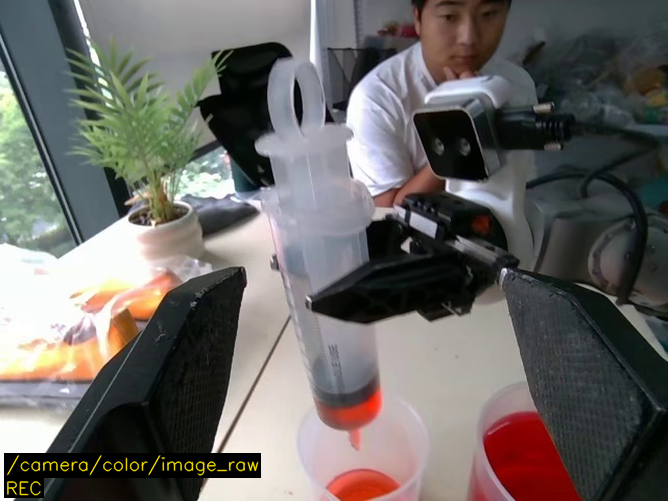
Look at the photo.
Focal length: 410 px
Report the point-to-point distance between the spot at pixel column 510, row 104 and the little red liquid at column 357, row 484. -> 24.8 centimeters
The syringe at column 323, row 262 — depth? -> 17.2 centimeters
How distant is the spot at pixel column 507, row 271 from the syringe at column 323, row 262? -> 8.4 centimeters
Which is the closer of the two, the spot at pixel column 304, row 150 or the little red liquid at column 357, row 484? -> The spot at pixel column 304, row 150
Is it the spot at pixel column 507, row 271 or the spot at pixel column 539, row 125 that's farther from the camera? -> The spot at pixel column 539, row 125
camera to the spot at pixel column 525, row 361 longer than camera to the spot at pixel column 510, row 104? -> No
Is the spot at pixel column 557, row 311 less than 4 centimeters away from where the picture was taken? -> No
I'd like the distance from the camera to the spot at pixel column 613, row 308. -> 7.2 centimeters
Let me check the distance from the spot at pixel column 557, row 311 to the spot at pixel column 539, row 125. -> 13.2 centimeters
